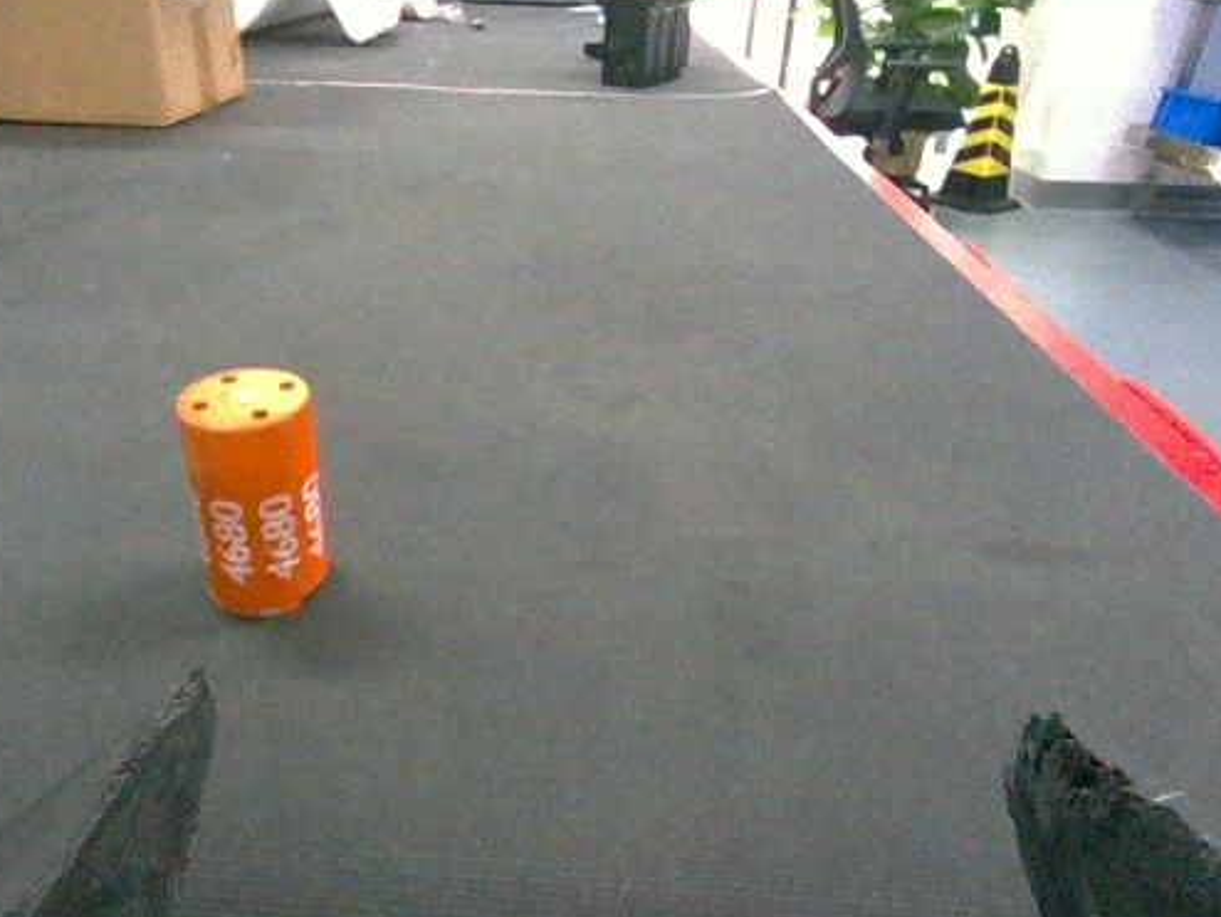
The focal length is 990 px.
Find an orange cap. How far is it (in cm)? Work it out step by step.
Location: (250, 495)
Opposite edges: (241, 370), (265, 616)
Size in pixels = √((265 − 241)² + (616 − 370)²) = 247 px
Real size ≈ 9.0 cm
Distance from the camera = focal length × real size ÷ size in pixels = 990 × 9.0 ÷ 247 = 36.1 cm
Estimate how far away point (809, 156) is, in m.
1.093
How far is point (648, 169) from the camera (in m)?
1.022
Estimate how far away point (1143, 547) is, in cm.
42.0
